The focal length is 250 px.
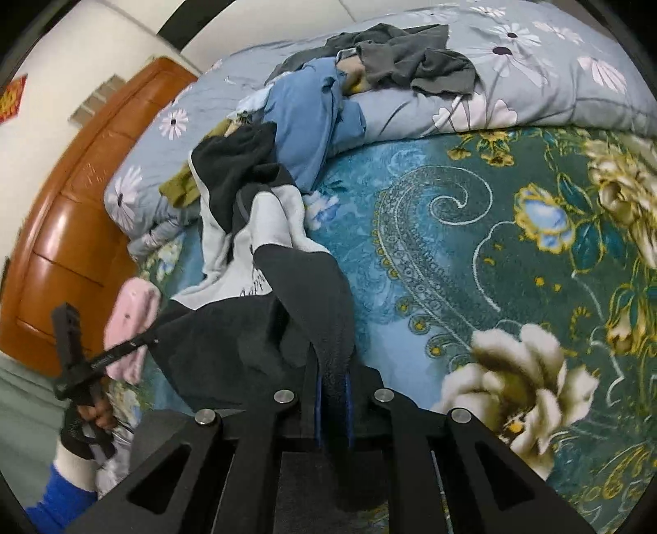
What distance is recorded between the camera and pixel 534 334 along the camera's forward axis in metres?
0.16

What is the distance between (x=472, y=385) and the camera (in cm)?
17.8

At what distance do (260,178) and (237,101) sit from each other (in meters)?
0.74

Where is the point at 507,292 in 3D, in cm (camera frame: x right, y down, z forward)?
(16.5, 0.9, 18.9)

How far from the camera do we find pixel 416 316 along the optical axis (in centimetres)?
23.2

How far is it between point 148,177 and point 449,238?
886mm

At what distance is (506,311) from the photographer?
0.18 metres

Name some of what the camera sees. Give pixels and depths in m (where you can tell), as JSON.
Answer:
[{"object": "wooden headboard", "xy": [74, 229]}, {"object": "blue garment", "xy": [308, 119], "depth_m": 0.348}, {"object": "grey daisy duvet", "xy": [534, 82]}]

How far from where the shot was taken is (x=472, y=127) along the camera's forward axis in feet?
0.83

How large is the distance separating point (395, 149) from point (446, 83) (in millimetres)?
139

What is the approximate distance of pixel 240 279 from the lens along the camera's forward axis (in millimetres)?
366

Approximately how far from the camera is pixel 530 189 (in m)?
0.20

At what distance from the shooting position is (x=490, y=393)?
0.546ft

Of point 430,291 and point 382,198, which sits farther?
point 382,198

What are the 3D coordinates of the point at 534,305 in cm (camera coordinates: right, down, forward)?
(18.5, 2.1, 16.9)

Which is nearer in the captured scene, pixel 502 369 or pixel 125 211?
pixel 502 369

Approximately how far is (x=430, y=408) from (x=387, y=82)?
1.471 feet

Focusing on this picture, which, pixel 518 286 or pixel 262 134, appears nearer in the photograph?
pixel 518 286
